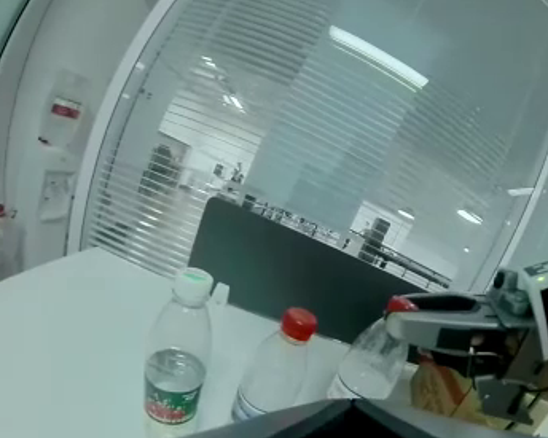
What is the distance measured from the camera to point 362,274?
582mm

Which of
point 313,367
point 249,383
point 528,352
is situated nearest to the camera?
point 528,352

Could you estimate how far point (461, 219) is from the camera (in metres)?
0.590

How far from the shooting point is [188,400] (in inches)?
8.10

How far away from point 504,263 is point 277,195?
29.48 inches

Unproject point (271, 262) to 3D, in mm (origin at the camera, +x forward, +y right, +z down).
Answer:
(605, -8, 106)

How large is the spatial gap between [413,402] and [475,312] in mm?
446

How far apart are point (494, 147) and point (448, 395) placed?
2.423 ft

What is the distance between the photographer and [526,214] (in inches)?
20.31

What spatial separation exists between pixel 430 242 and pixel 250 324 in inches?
22.23

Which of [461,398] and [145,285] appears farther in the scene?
[145,285]

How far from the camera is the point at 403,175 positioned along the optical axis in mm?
616

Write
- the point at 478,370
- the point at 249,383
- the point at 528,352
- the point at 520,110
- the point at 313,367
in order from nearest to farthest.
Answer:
the point at 528,352 → the point at 478,370 → the point at 249,383 → the point at 313,367 → the point at 520,110

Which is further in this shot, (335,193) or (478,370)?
(335,193)

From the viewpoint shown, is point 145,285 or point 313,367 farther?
point 145,285

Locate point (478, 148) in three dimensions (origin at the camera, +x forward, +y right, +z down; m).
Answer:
(0.566, 0.590, -0.253)

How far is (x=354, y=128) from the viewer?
0.630 metres

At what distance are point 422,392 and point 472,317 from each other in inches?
16.01

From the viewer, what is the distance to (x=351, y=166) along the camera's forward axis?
2.098ft

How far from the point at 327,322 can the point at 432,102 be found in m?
0.704

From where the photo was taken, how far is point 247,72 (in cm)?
64.6

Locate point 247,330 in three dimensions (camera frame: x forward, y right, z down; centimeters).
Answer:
(53.9, -7.2, 25.7)

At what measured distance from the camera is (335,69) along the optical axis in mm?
621
